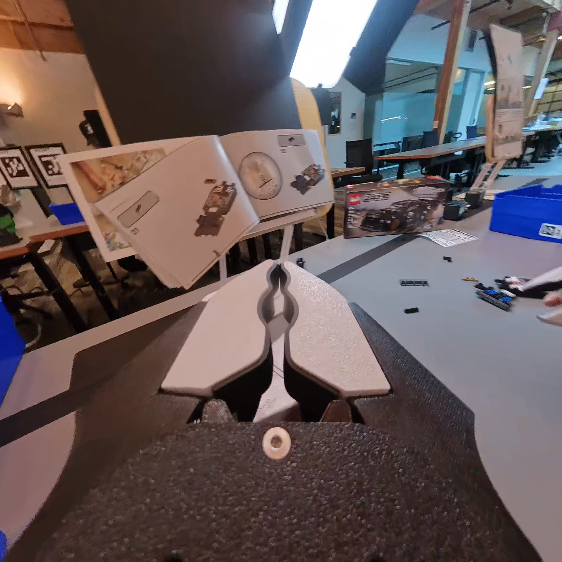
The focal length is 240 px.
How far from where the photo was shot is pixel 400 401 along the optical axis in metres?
0.061

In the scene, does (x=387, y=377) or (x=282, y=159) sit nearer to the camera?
(x=387, y=377)

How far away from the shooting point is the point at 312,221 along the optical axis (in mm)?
3526

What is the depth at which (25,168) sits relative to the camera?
74.88 inches

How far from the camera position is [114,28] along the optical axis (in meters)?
0.272

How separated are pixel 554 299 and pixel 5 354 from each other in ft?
2.385

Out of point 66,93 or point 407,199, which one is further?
point 66,93

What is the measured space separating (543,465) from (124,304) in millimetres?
2314

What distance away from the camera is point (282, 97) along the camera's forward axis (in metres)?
0.391

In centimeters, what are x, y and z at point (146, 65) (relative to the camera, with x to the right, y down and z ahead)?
(-16.4, -26.4, 28.8)

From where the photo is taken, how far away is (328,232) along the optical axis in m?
2.758

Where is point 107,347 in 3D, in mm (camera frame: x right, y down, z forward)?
(-293, 112, 399)

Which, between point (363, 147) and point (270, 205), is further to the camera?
point (363, 147)

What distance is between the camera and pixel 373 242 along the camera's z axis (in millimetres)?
679

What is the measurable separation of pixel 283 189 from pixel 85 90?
20.143ft

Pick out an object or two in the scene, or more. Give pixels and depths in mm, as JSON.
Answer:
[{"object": "grey table", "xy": [456, 349], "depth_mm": 314}, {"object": "blue bin", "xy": [526, 212], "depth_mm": 597}, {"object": "open instruction booklet", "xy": [197, 197], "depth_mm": 301}]

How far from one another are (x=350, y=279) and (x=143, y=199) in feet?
1.307

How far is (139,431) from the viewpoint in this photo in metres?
0.054
